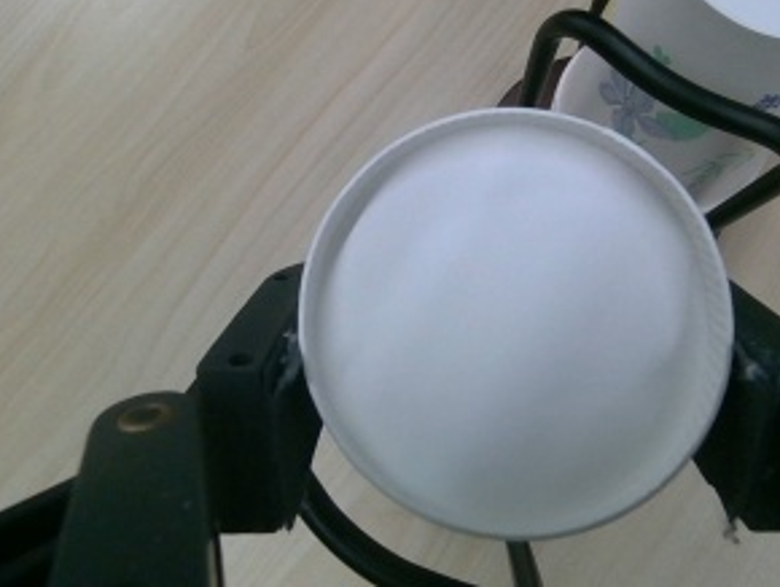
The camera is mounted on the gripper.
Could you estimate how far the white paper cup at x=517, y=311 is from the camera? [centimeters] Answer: 7.9 cm
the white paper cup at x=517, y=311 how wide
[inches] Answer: 2.2 in
